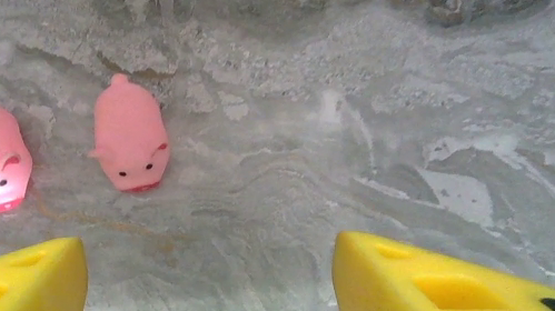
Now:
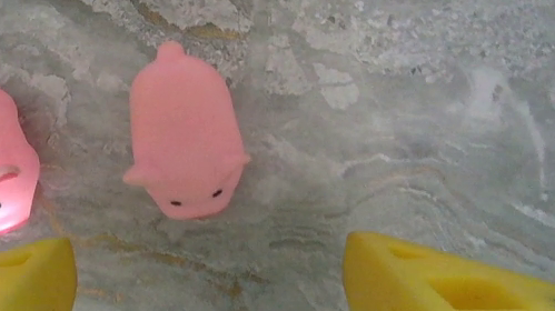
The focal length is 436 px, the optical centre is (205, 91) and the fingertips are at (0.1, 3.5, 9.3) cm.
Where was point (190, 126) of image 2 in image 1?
[131, 123]
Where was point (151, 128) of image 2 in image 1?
[106, 126]
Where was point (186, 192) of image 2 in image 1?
[129, 165]
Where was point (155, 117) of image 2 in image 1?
[108, 119]
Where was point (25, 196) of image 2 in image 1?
[22, 179]
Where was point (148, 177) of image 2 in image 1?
[103, 156]
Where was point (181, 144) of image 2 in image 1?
[125, 134]
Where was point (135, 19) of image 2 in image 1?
[99, 67]
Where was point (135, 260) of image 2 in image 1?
[97, 229]
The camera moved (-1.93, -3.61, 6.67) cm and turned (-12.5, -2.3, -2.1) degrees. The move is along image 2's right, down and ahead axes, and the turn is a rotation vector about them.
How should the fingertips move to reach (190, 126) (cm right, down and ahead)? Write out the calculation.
Match in image 1: (131, 123)
Lens distortion: small
With the camera's turn undone = (131, 123) rotated by (12.5, 2.3, 2.1) degrees = (149, 25)
Disparity in y = 25 - 126 = -101 px
Pixels from centre = 25 - 91 = -66 px
Depth = (focal length * move down - pixels from centre * move ahead) / disparity = (436 * (-3.61) - (-66) * 6.67) / (-101) = (-1573.96 - (-440.22)) / (-101) = -1133.74 / (-101) = 11.2 cm
Right of the camera = (x - centre x) * depth / focal length = (190 - 205) * 11.2 / 436 = -0.4 cm
Down from the camera = (y - centre y) * depth / focal length = (126 - 91) * 11.2 / 436 = 0.9 cm
From the fingertips = (right, down, depth) - fingertips = (-0.4, 0.9, 11.2) - (0.1, 3.5, 9.3) = (-0.5, -2.6, 1.9) cm
Between the fingers? no
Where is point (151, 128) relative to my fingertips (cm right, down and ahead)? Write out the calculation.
Match in image 1: (106, 126)
Lens distortion: small
With the camera's turn undone = (106, 126) rotated by (12.5, 2.3, 2.1) degrees = (124, 27)
Disparity in y = 27 - 128 = -101 px
Pixels from centre = 27 - 91 = -64 px
Depth = (focal length * move down - pixels from centre * move ahead) / disparity = (436 * (-3.61) - (-64) * 6.67) / (-101) = (-1573.96 - (-426.88)) / (-101) = -1147.08 / (-101) = 11.4 cm
Right of the camera = (x - centre x) * depth / focal length = (151 - 205) * 11.4 / 436 = -1.4 cm
Down from the camera = (y - centre y) * depth / focal length = (128 - 91) * 11.4 / 436 = 1.0 cm
From the fingertips = (right, down, depth) - fingertips = (-1.4, 1.0, 11.4) - (0.1, 3.5, 9.3) = (-1.5, -2.5, 2.1) cm
Between the fingers? no
